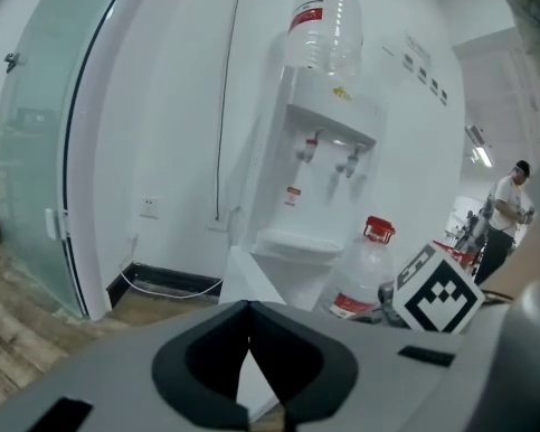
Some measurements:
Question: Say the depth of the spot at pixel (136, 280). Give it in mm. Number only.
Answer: 608

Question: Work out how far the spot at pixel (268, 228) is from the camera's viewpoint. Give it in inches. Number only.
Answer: 16.4

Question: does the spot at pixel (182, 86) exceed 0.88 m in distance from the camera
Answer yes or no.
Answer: no

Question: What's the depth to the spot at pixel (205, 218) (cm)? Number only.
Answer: 62.2

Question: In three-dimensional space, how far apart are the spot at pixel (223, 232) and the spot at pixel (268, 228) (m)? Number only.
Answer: 0.299

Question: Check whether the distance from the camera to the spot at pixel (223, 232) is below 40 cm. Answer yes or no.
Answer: no

